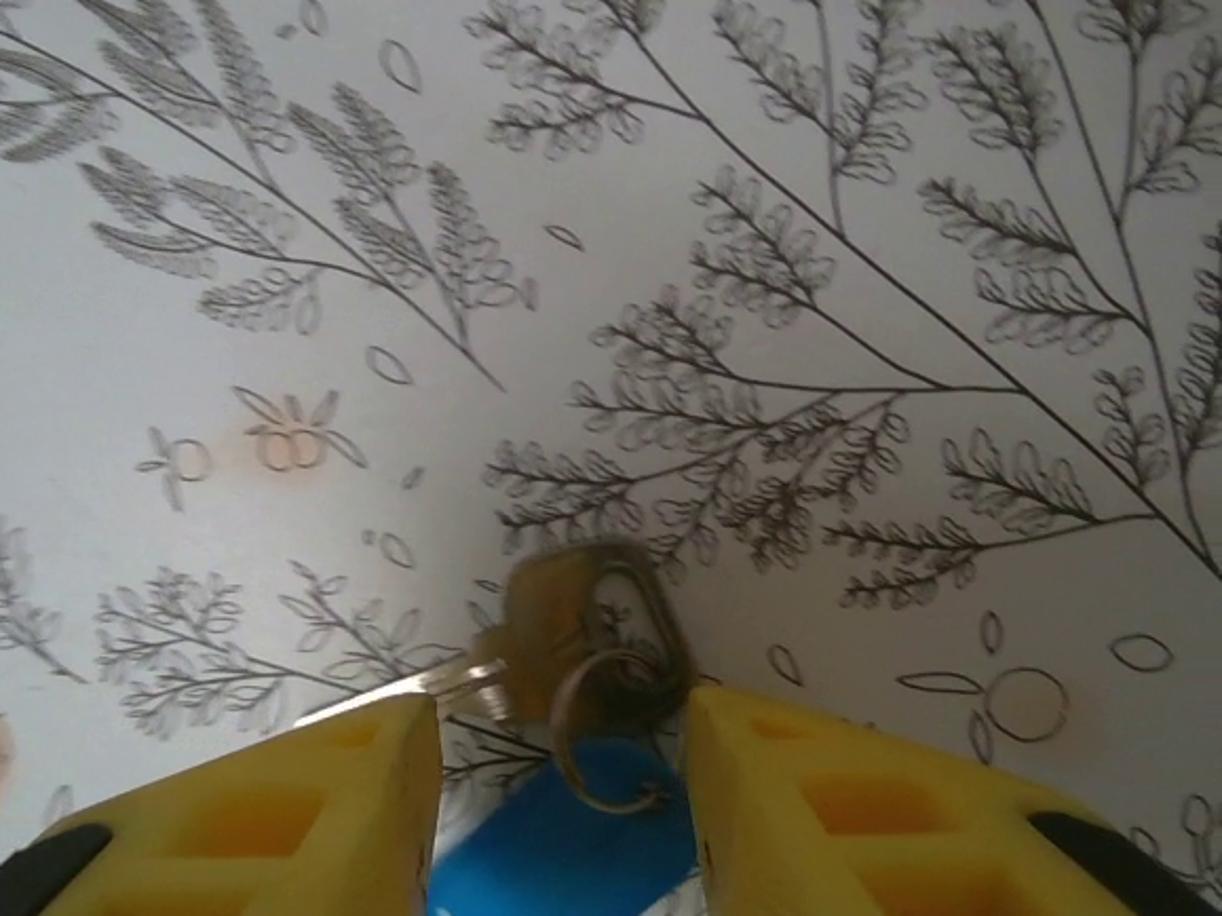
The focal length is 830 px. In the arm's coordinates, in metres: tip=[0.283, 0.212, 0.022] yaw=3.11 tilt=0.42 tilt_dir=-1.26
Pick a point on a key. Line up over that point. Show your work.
Key: at (579, 625)
Spot straight below the gripper: (573, 694)
Offset right in the image ≈ 0.001 m
Offset up in the image ≈ 0.009 m
Image right, in the arm's axes = (cos(yaw), sin(yaw)) = (cos(3.11), sin(3.11)) = (-1.000, 0.032)
Image up, in the arm's axes = (-sin(yaw), cos(yaw)) = (-0.032, -1.000)
Move = offset right · image right + offset up · image up = 0.001 · (-1.000, 0.032) + 0.009 · (-0.032, -1.000) = (-0.001, -0.009) m
Goal = tip + move = (0.283, 0.212) + (-0.001, -0.009) = (0.282, 0.203) m
Length of the move = √((-0.001)² + (-0.009)²) = 0.009 m
Lined up already (within 0.02 m)? 0.009 < 0.02, so yes
